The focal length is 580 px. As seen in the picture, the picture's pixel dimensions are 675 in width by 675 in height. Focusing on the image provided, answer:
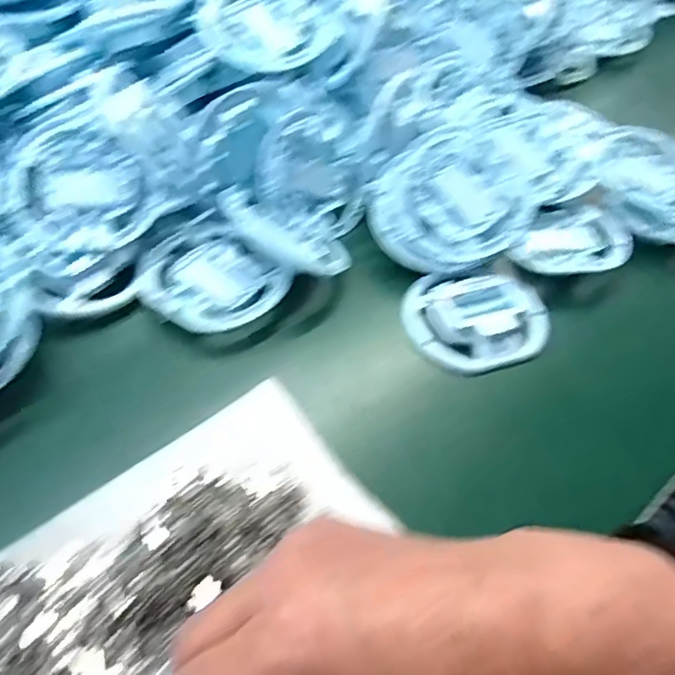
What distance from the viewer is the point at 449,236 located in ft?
1.480

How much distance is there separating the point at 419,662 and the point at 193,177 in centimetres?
37.2

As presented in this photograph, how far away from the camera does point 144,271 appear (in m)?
0.434

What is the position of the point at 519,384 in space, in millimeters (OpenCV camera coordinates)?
(152, 39, 481)

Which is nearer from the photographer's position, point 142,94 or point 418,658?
point 418,658

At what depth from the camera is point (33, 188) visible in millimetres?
425

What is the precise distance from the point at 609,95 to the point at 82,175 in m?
0.919

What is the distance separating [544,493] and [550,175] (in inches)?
11.02

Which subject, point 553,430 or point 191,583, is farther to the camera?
point 553,430

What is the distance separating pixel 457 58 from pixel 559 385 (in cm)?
33.2

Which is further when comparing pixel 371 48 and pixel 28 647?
pixel 371 48

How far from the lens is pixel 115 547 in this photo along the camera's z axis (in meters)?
0.318

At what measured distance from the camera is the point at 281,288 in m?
0.429

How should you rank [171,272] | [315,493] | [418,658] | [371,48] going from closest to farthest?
[418,658]
[315,493]
[171,272]
[371,48]

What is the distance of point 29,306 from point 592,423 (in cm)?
43.5

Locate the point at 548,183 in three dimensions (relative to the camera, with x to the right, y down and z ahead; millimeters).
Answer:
(190, -139, 520)

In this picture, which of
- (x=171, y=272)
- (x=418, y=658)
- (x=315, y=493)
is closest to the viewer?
(x=418, y=658)

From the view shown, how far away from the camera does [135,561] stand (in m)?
0.312

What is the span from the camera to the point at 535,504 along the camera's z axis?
0.461 m

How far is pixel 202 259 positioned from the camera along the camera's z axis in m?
0.454

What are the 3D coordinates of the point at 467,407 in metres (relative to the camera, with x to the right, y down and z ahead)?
(0.108, 0.058, 0.479)

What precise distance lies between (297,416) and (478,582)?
19.5cm

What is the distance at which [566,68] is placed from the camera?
70.0 centimetres
